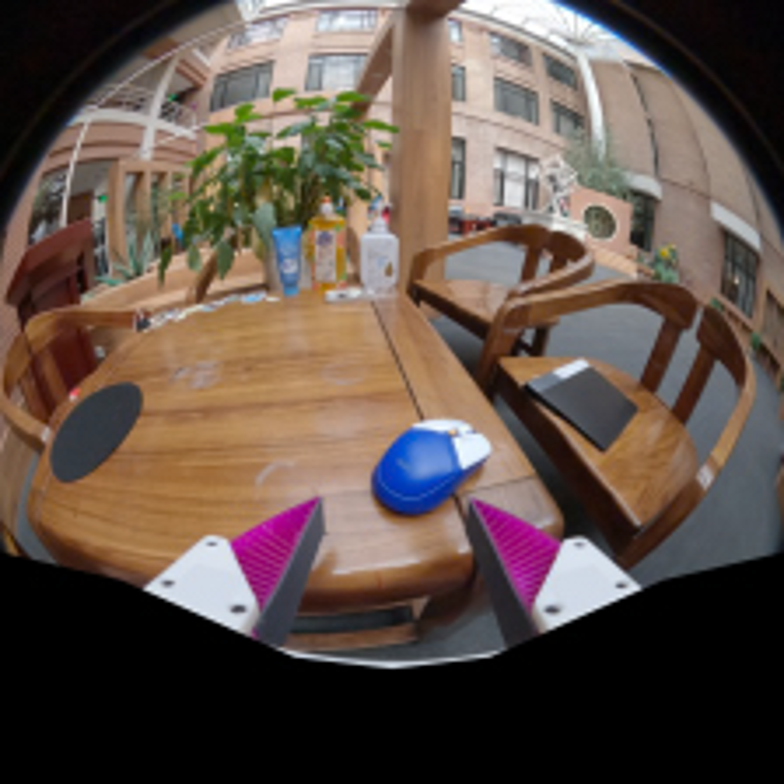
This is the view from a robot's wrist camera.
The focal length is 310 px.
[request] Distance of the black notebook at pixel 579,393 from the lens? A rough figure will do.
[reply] Roughly 62 cm.
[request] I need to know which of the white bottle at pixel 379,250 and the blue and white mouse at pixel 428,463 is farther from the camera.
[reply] The white bottle.
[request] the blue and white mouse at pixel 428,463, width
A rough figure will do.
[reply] Roughly 6 cm.
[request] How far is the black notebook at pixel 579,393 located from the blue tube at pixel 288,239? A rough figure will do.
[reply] Roughly 75 cm.
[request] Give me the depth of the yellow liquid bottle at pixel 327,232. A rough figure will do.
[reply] Roughly 58 cm.
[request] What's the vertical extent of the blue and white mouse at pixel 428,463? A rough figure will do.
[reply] Roughly 4 cm.
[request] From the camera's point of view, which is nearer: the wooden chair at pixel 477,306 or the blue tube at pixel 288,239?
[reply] The blue tube.
